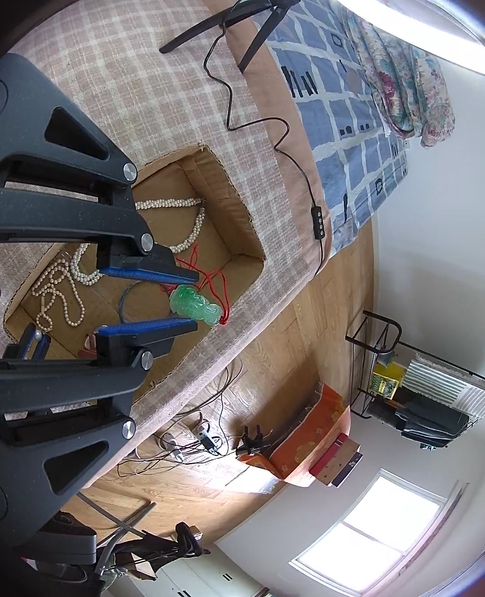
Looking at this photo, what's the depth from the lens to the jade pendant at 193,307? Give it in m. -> 0.13 metres
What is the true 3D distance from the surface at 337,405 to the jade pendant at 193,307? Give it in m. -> 1.51 metres
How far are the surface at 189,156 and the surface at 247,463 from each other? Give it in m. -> 1.59 metres
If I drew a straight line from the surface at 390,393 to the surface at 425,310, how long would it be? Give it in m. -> 0.81 metres
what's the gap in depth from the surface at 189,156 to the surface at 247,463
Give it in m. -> 1.02 metres
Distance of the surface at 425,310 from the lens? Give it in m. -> 1.45 metres
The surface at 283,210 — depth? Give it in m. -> 0.36 metres
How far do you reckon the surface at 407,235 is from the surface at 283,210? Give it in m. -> 1.38 metres
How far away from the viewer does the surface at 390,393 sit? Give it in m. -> 1.69 metres
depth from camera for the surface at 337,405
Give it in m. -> 1.32 metres
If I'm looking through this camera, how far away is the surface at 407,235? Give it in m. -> 1.25 metres
